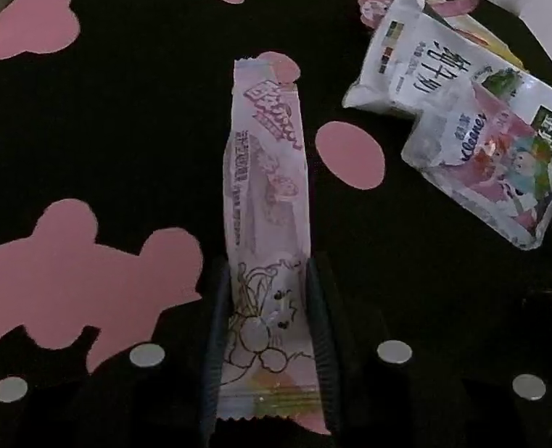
**Question:** Is a black-and-pink cloth in the frame? Return JSON.
**Answer:** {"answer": true}

**Question:** Where in the image do you see the long pink snack wrapper, and how far from the camera (in centimeters)? Return JSON.
**Answer:** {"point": [269, 202], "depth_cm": 13.7}

**Question:** Need depth of the spot at pixel (133, 117) from the camera. [centimeters] Return JSON.
**Answer:** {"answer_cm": 19.5}

